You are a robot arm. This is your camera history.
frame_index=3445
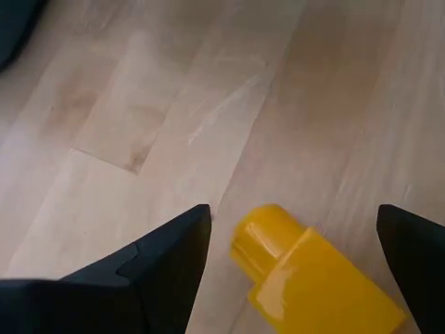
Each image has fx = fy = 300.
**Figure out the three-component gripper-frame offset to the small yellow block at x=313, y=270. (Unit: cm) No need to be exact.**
right by 1 / down by 1 / back by 2

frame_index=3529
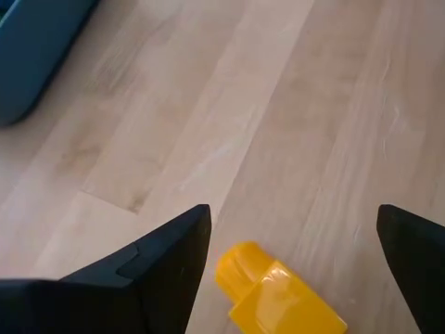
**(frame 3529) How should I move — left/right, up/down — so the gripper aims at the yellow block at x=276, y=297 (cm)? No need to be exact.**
left by 1 / down by 4

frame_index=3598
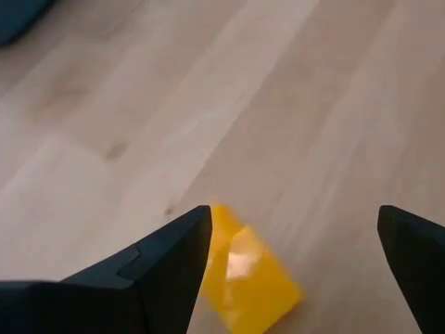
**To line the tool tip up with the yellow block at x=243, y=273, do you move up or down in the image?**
down

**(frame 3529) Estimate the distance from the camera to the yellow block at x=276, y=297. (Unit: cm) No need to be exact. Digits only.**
13

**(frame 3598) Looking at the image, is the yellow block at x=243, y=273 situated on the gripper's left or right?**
left

